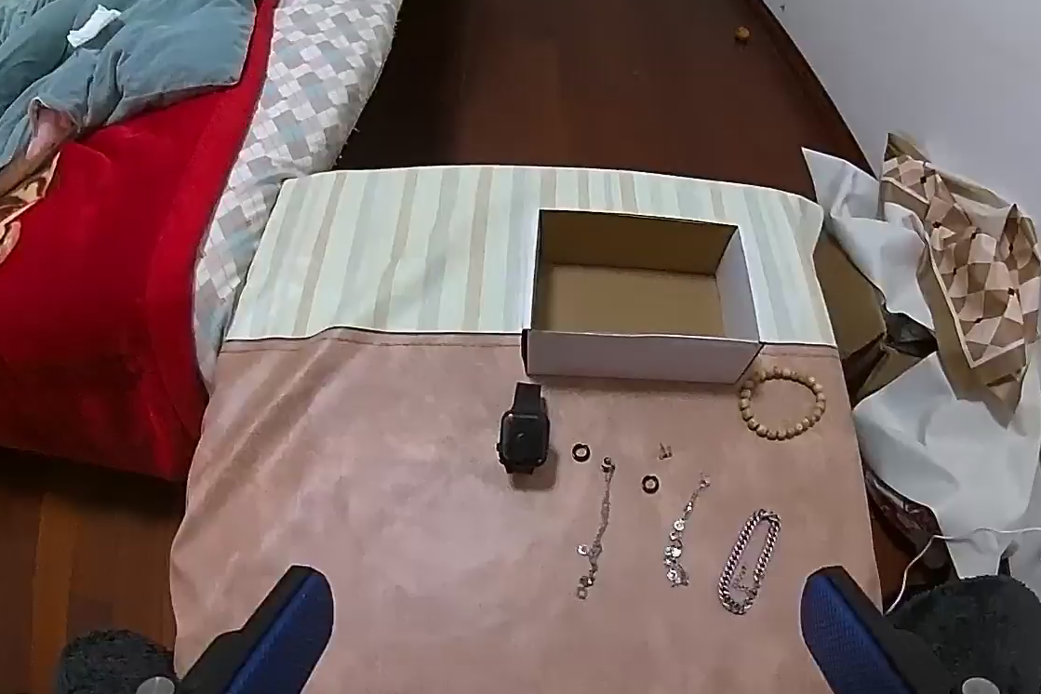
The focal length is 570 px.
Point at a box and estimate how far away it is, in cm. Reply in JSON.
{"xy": [644, 299], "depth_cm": 49.9}
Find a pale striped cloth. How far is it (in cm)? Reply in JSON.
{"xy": [407, 248], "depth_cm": 50.9}
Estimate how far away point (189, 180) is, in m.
0.469
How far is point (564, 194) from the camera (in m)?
0.549
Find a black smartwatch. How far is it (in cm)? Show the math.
Pixel: (525, 424)
Edge pixels: (521, 472), (527, 383)
Span in pixels = √((527 − 521)² + (472 − 383)²) = 89 px
Actual span ≈ 6.7 cm
Distance from the camera = focal length × actual span ÷ span in pixels = 570 × 6.7 ÷ 89 = 42.9 cm
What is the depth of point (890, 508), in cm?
79.7
